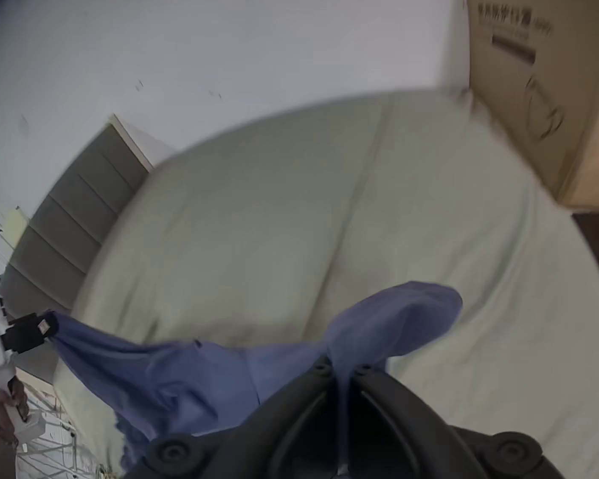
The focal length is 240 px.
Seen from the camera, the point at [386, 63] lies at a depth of 62.7 centimeters.
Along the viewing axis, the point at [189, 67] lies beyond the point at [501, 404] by 58.2 centimeters.
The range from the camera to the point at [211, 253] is 46.7 centimeters.
